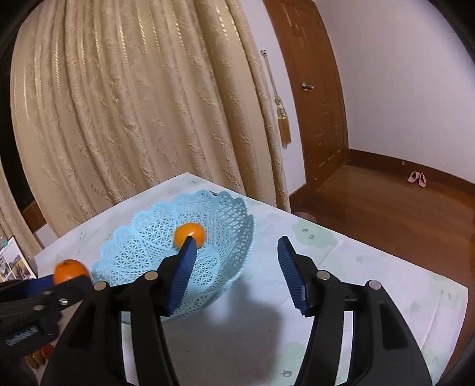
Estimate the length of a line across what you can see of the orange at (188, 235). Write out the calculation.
Real size: about 4.4 cm
Edge pixels: (173, 236), (205, 234)
Size in the image = sqrt((205 - 173)^2 + (236 - 234)^2) = 32 px
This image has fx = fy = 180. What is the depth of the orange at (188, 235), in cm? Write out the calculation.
Depth = focal length * real size / size in the image = 180 * 4.4 / 32 = 24.8 cm
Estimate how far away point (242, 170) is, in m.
0.931
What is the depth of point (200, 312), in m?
0.154
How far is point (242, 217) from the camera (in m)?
0.213
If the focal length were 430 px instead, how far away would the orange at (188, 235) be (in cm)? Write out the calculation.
Depth = focal length * real size / size in the image = 430 * 4.4 / 32 = 59.1 cm
